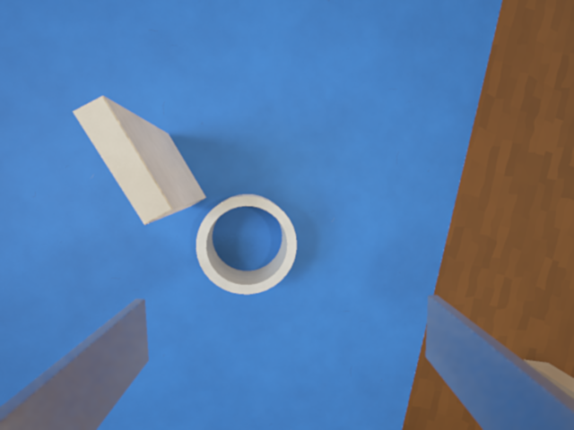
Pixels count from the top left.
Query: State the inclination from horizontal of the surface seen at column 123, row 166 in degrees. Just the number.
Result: 0
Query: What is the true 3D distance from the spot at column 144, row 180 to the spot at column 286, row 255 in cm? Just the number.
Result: 15
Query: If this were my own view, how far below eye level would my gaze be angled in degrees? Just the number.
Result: 81
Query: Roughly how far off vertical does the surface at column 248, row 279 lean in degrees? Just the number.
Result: 0
